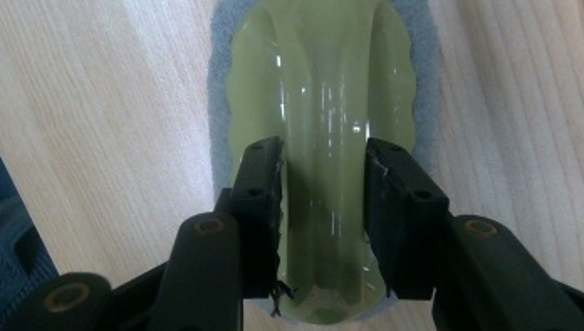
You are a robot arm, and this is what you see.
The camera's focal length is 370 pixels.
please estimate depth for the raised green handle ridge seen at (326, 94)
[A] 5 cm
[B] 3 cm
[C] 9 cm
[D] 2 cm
C

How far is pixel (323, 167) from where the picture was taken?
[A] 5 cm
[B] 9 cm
B

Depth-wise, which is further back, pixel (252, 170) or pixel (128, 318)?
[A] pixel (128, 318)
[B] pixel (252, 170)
B

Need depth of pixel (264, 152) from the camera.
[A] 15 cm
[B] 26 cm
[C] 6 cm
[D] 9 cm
D

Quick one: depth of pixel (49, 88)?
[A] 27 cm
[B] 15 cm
B

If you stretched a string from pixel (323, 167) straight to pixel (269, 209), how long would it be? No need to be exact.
2 cm.

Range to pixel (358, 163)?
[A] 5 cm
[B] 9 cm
B

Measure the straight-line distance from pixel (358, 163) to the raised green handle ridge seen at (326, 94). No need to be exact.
2 cm.

